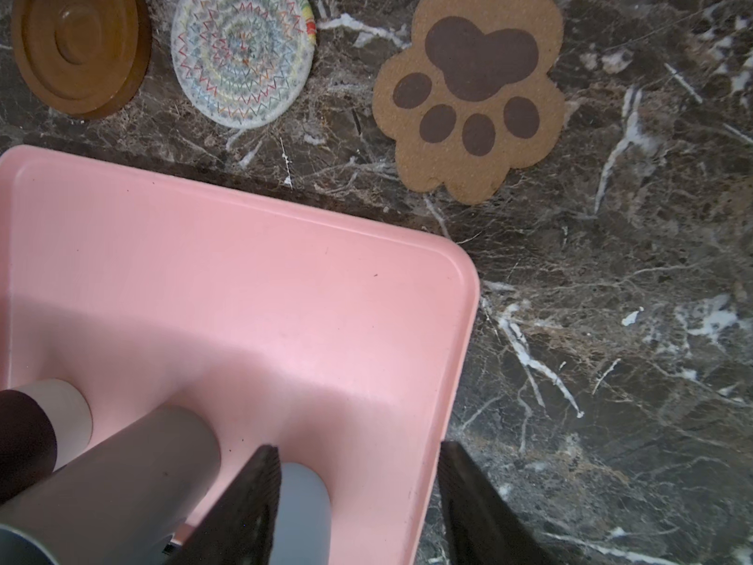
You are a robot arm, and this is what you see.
Determine whether the gripper lies to the right or left of the brown saucer-like disc in image coordinates.
right
Look at the pink rectangular tray at column 283, row 316: is the brown paw-shaped coaster at column 468, row 102 to its left or its right in the photo?
right
what sideways direction should the whitish round coaster at column 242, row 45 move in to be centred in the image horizontally?
right
Assess: does a 100 millimeters forward motion of the gripper take the fingertips past the whitish round coaster at column 242, row 45?
no
Should the gripper move up or down in the image if it needs to get away from the whitish round coaster at column 242, row 45?
down
Vertically in the image, from the pink rectangular tray at column 283, row 316 to the brown saucer-like disc: up or down?
up
